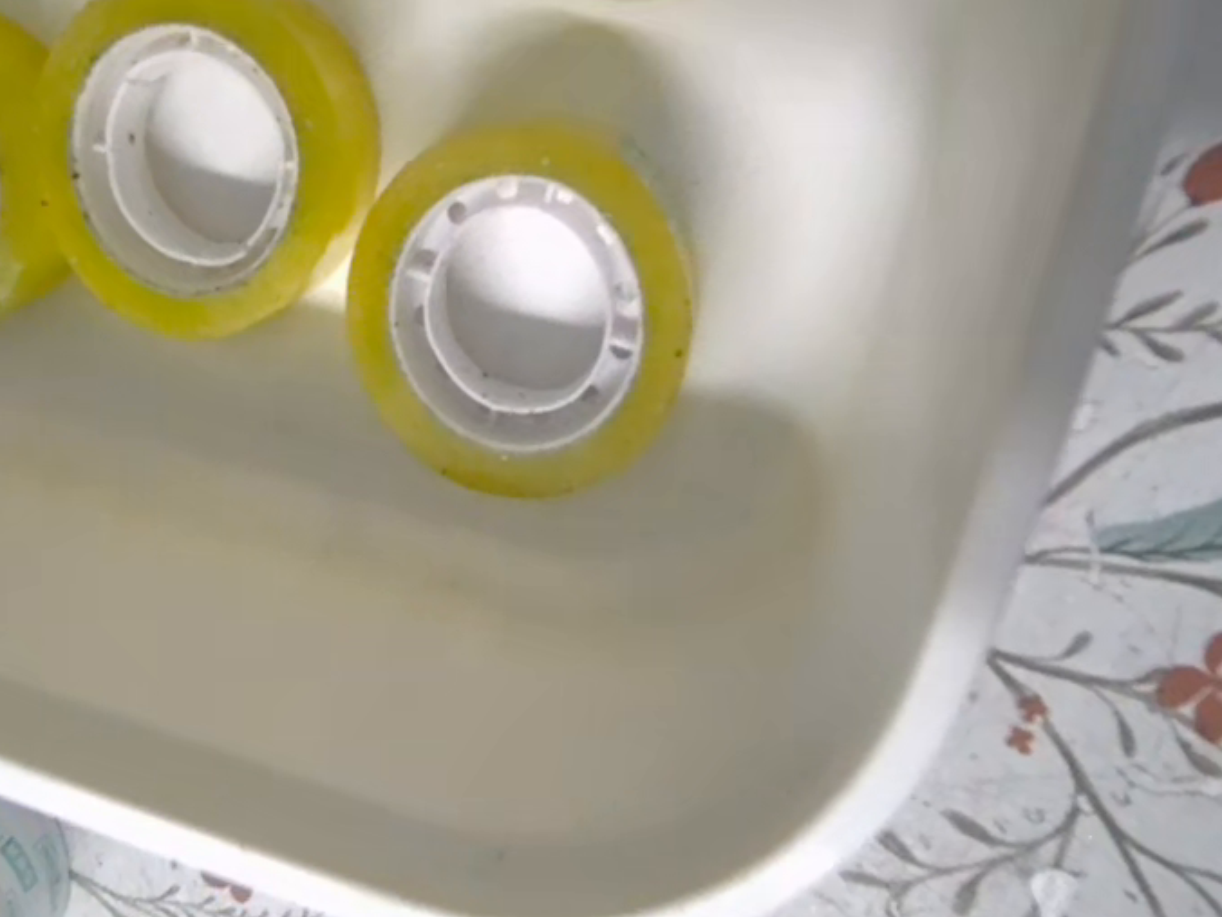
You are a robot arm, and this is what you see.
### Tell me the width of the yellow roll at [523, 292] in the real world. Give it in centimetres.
roughly 4.7 centimetres

